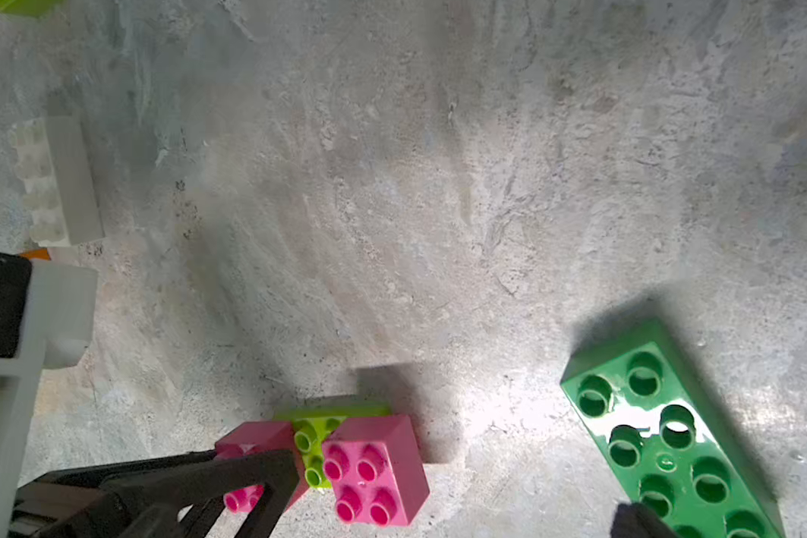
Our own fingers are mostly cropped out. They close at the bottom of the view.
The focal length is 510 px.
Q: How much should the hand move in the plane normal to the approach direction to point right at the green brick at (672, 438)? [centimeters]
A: right by 8.0 cm, down by 2.5 cm
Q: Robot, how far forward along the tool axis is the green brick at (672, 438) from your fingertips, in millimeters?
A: 46 mm
